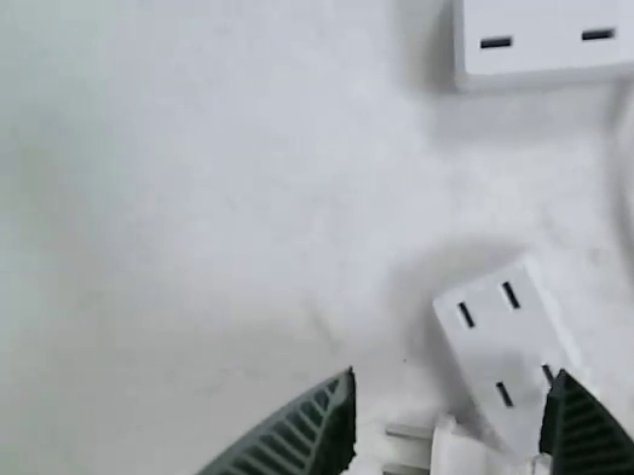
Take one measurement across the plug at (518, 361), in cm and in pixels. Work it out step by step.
Actual size ≈ 2.8 cm
Endpoints: (466, 385), (567, 340)
Size in pixels = √((567 - 466)² + (385 - 340)²) = 111 px
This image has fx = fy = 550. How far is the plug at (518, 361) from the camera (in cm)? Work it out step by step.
Distance from the camera = focal length · actual size / size in pixels = 550 · 2.8 / 111 = 13.9 cm
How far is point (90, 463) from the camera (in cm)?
16.3
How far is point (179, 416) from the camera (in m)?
0.155
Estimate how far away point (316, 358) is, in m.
0.145
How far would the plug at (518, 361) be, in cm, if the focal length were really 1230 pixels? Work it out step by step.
Distance from the camera = focal length · actual size / size in pixels = 1230 · 2.8 / 111 = 31.0 cm
